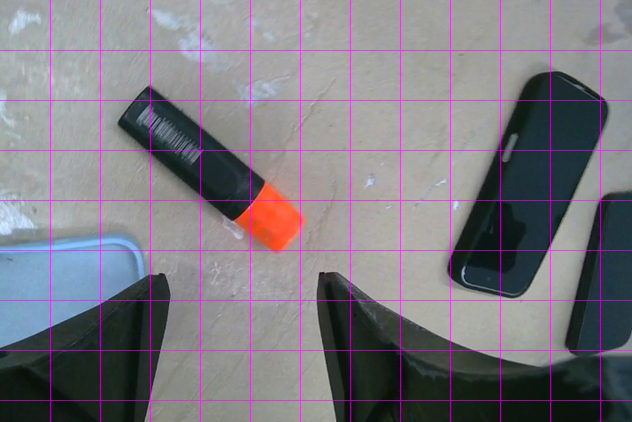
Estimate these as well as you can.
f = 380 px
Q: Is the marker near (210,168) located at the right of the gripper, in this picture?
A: No
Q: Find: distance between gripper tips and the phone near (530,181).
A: 0.222 m
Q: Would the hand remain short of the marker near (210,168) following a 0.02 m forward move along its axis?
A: Yes
